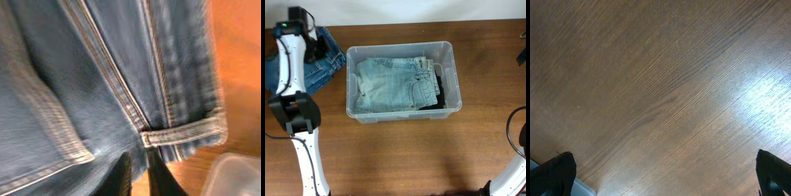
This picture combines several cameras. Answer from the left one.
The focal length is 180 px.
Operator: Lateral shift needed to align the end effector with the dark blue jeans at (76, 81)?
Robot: left: 0.057 m
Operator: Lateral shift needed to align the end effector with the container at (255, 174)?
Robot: right: 0.143 m
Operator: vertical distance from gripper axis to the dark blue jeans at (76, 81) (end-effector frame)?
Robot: up: 0.017 m
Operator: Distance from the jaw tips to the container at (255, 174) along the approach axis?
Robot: approximately 0.084 m
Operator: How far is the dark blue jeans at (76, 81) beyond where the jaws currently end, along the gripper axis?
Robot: approximately 0.075 m
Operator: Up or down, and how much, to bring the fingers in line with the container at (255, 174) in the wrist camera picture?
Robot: down: 0.108 m
